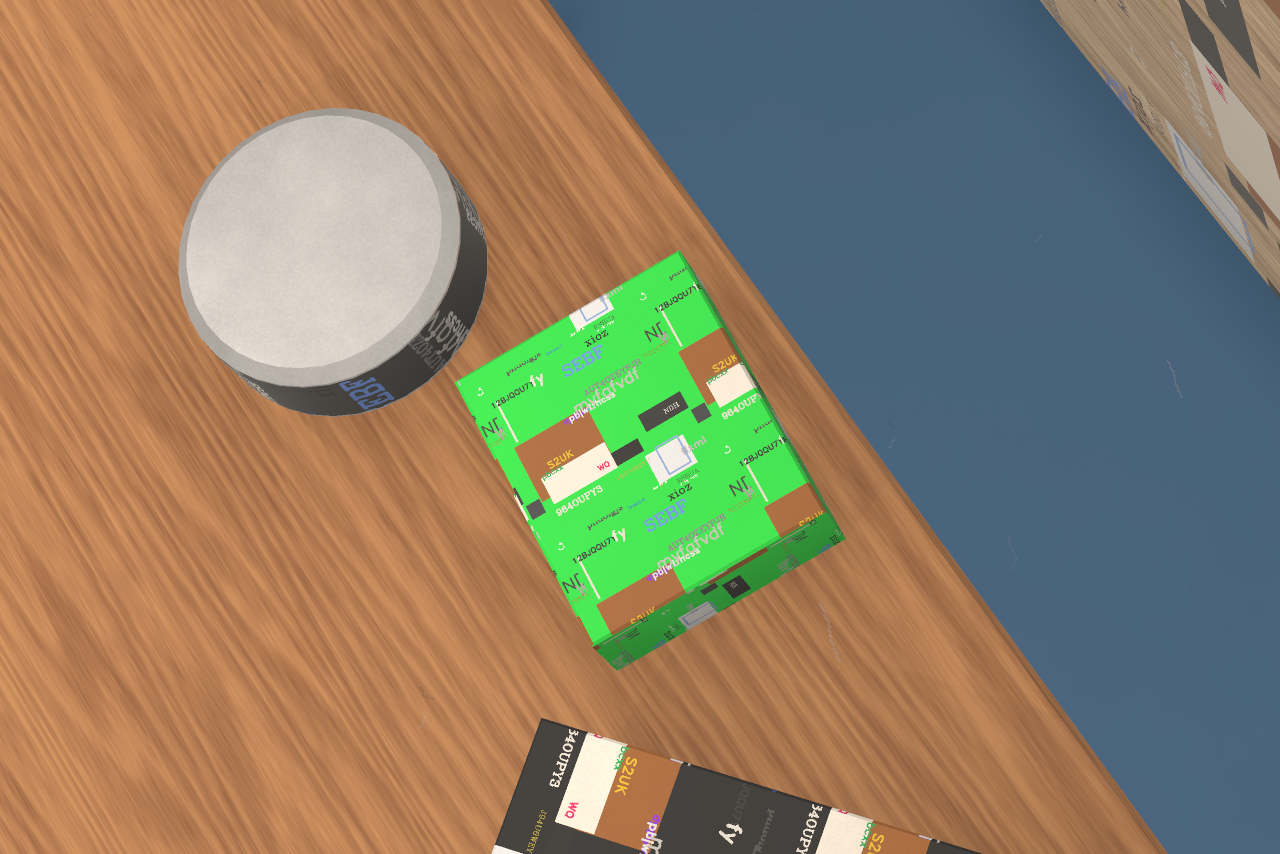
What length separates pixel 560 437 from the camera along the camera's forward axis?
1054 mm

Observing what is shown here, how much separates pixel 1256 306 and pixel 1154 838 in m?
0.807

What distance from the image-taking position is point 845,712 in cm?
103.6

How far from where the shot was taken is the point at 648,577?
103.4 cm

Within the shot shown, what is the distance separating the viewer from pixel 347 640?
108.1 cm

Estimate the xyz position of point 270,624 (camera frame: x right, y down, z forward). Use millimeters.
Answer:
(-105, 56, 1089)

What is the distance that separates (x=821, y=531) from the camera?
1.038 metres

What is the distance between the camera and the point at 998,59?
185.4cm

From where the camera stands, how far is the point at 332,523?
1094mm

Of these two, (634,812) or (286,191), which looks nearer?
(634,812)

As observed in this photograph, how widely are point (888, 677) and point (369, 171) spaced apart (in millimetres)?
208

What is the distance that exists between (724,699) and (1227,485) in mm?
752

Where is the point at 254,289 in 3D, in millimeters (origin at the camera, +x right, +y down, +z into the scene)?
(-110, -39, 1085)

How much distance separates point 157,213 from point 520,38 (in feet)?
0.397

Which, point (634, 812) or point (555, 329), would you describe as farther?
point (555, 329)

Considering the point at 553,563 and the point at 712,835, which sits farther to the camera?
the point at 553,563

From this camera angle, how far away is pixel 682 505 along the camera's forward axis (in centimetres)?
103.8

